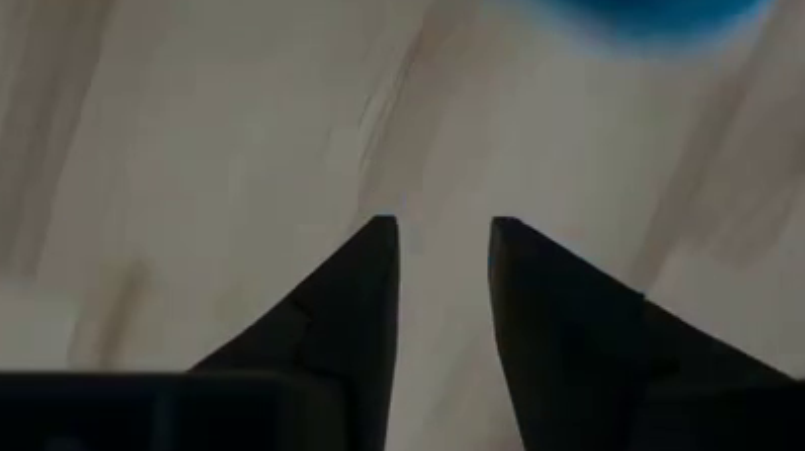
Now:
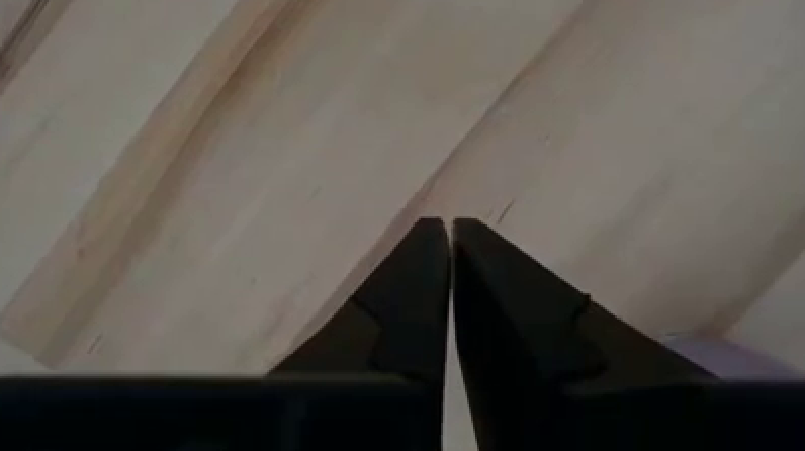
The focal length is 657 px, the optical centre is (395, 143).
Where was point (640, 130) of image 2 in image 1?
[432, 323]
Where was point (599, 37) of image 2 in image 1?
hidden
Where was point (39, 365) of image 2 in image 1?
out of view
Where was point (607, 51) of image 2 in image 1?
hidden
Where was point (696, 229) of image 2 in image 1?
hidden
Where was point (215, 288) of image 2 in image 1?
out of view
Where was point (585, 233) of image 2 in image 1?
[422, 411]
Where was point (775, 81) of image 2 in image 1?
hidden
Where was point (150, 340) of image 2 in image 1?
out of view
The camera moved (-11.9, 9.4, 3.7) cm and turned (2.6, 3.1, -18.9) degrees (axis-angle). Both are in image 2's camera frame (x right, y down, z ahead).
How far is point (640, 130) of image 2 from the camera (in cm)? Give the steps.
In image 1: (432, 323)
Lens distortion: small
Without the rotation = (432, 323) rotated by (-2.6, -3.1, 18.9) degrees = (331, 352)
Disparity in x = 331 - 640 = -309 px
Pixels from centre = 331 - 395 = -64 px
Depth = (focal length × move right - pixels from centre × move ahead) / disparity = (657 × (-11.9) - (-64) × 3.7) / (-309) = (-7818.3 - (-236.8)) / (-309) = -7581.5 / (-309) = 24.5 cm
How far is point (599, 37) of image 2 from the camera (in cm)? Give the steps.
In image 1: hidden, so can't triangulate
Estimated depth ≈ 23.6 cm
